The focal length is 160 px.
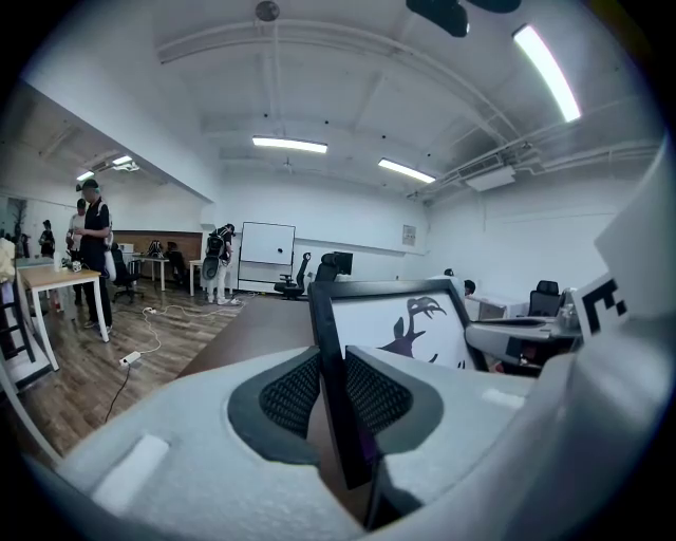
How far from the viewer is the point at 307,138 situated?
2594mm

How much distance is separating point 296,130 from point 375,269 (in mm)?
3681

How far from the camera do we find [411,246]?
430.5 centimetres

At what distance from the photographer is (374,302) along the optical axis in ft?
0.45

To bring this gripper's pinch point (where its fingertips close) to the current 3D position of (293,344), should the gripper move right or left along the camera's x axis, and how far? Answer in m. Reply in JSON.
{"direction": "left", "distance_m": 0.160}

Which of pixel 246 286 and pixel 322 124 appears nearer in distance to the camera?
pixel 322 124

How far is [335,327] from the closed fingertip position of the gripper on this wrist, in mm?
14

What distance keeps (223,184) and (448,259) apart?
5.99m

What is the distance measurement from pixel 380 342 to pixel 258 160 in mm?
4256

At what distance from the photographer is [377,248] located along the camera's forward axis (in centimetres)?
415.4

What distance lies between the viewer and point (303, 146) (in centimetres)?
218.0

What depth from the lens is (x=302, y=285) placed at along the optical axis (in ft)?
10.32

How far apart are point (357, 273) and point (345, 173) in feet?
8.24

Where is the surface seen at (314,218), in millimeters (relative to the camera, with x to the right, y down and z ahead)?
(-487, -1210, 3741)

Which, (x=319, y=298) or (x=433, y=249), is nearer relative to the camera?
(x=319, y=298)

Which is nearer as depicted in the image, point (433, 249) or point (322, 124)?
point (322, 124)

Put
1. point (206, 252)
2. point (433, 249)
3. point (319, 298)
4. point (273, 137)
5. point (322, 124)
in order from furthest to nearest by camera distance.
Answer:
point (433, 249), point (206, 252), point (322, 124), point (273, 137), point (319, 298)

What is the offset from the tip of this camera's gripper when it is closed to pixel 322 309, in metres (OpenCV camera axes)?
(-0.017, -0.021, 0.012)

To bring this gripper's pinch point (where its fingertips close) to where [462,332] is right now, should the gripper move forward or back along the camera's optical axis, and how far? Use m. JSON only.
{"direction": "forward", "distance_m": 0.051}

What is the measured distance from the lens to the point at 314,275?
338.6 cm

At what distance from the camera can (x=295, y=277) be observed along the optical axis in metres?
3.77

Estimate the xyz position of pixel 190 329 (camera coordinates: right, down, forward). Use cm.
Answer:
(-190.3, 81.1, 161.0)

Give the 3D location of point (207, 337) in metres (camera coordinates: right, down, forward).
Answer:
(-1.554, 0.854, 1.560)

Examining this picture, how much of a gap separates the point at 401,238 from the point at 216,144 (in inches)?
202.89

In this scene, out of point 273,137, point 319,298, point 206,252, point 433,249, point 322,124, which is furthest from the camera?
point 433,249

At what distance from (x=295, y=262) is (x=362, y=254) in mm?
1737

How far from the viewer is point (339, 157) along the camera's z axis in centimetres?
312.2
